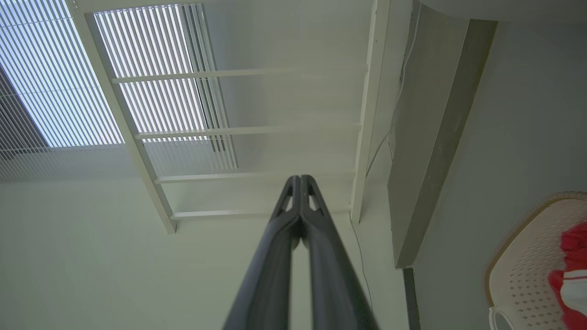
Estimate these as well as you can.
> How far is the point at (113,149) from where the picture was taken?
1106 millimeters.
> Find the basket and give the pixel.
(518,270)
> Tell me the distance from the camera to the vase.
Not in view.
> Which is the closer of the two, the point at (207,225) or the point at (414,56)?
The point at (414,56).
